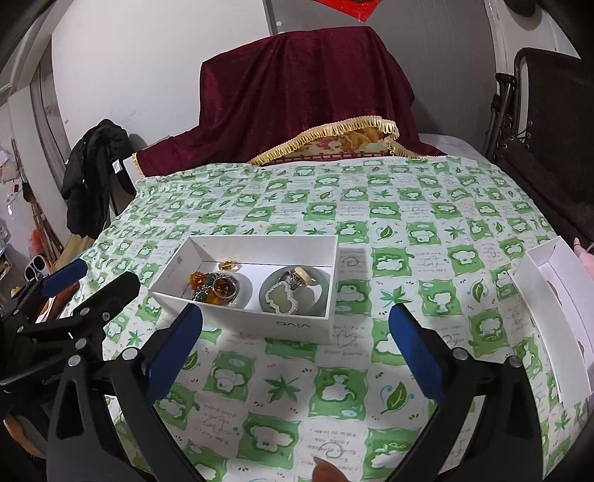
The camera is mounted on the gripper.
### I'd like the distance from the camera to the spot at (375, 155). Answer in millimetres. Reply in plain English.
The depth is 462 millimeters.

### How far away from the viewer does the spot at (154, 254) sit in millimetres? Reply in plain English.
It's roughly 320 millimeters from the lens.

### Tell me how far into the scene the spot at (488, 228) sits, measured from the camera. Answer in millimetres. Reply in plain English.
233 millimeters.

### Guess how far the spot at (407, 152) is from the lens. Answer in millimetres. Reply in plain English.
Close to 436 millimeters.

### Between the spot at (282, 201) and the spot at (154, 254), how far is it in millimetres? Reply in plain English.
Straight line: 230 millimeters.

### What is the distance between the camera and the spot at (159, 160) in millimetres? Reply in plain English.
About 515 millimeters from the camera.

### which one closer to camera, the spot at (282, 201) or the spot at (214, 351)? Reply in plain English.
The spot at (214, 351) is nearer the lens.

